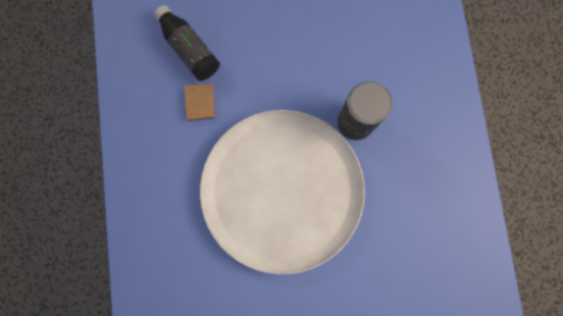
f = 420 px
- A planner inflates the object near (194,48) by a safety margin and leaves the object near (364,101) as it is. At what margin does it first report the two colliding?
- about 22 cm
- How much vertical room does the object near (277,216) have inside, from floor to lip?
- about 2 cm
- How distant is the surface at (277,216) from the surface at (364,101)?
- about 24 cm
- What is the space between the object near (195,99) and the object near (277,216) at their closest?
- about 4 cm
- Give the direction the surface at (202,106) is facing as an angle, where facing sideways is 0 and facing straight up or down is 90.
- about 90 degrees
